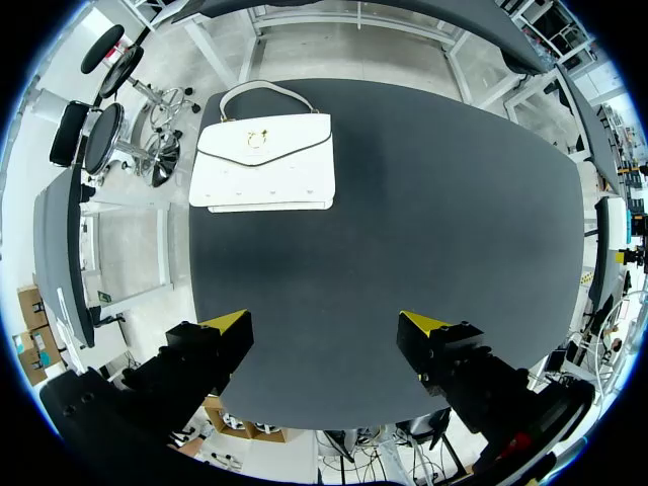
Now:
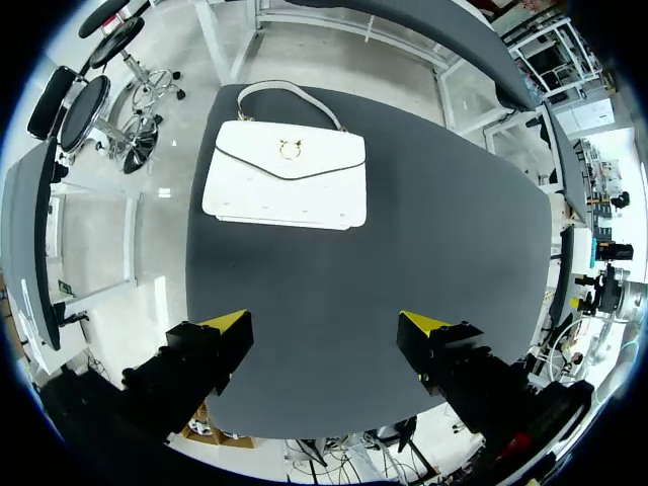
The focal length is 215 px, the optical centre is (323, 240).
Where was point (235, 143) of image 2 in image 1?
[212, 143]
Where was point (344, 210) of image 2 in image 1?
[311, 186]
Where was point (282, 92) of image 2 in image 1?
[261, 91]
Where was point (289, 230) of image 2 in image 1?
[273, 214]
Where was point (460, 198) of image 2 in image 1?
[463, 165]
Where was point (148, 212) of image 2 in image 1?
[179, 219]
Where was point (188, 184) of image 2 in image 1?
hidden
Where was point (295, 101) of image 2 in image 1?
[273, 96]
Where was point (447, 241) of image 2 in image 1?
[451, 213]
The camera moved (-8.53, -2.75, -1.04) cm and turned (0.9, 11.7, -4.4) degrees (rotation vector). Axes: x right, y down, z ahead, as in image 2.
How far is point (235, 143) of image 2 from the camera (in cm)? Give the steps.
In image 1: (212, 143)
Lens distortion: too large to triangulate
Estimated depth ~ 22.8 cm
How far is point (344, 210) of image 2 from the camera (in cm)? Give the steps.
In image 1: (311, 186)
Lens distortion: small
With the camera's turn undone = (311, 186) rotated by (-0.9, -11.7, 4.4) degrees = (270, 185)
Disparity in x = 270 - 344 = -74 px
Pixels from centre = 270 - 323 = -53 px
Depth = (focal length * move right - pixels from centre * move ahead) / disparity = (215 * (-8.53) - (-53) * (-1.04)) / (-74) = (-1833.95 - 55.12) / (-74) = -1889.07 / (-74) = 25.5 cm
